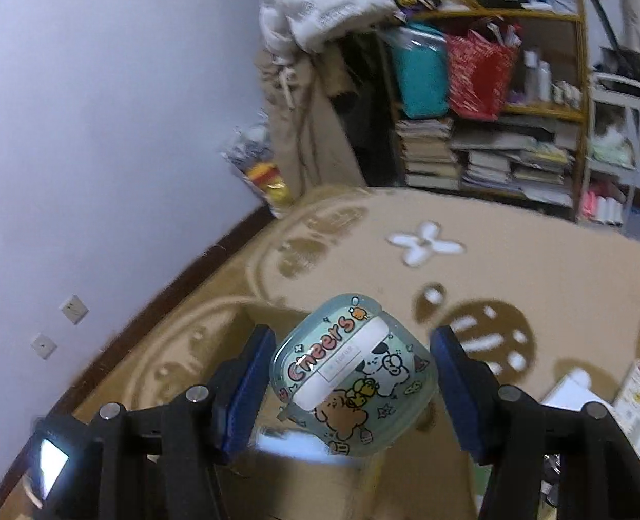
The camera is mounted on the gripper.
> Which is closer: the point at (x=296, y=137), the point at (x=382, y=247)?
Looks like the point at (x=382, y=247).
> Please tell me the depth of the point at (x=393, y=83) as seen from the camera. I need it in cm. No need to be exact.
I'd estimate 94 cm.
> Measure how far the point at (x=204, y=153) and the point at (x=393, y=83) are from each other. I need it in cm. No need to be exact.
Approximately 76 cm.
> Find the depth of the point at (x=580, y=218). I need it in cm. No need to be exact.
Close to 83 cm.
